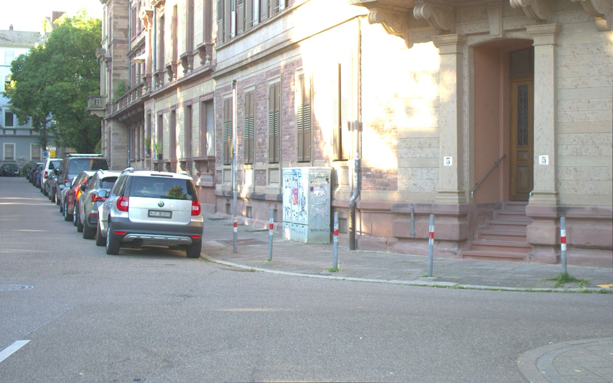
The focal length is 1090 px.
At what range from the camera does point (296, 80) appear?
27.0m

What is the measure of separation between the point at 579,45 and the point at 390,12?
3.62 meters

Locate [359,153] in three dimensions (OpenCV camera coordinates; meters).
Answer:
(1.11, -0.68, 22.23)

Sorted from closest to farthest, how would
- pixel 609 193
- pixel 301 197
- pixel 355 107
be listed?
pixel 609 193
pixel 355 107
pixel 301 197

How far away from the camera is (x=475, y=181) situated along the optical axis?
64.9ft

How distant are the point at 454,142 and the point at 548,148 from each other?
192 centimetres

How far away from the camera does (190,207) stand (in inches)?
808

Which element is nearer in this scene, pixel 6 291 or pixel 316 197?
pixel 6 291

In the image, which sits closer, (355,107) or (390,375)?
(390,375)

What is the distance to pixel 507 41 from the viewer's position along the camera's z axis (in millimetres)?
20401

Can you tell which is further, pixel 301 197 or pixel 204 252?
pixel 301 197

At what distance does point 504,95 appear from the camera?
66.8 ft

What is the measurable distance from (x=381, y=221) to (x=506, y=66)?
3.79 metres

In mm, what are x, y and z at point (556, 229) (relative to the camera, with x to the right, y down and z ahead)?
(4234, 707, 18360)

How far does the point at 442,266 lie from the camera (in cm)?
1668

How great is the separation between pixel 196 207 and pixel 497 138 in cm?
574

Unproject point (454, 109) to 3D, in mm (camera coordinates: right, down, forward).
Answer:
(2715, -1399, 19801)

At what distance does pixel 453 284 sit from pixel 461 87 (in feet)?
22.2

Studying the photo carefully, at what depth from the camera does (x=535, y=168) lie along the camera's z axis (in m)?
20.5

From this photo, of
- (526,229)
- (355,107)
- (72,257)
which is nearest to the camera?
(72,257)

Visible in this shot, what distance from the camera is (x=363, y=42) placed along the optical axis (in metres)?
21.9

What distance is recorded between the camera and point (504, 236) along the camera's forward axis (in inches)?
767

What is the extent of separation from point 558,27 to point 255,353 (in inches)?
462
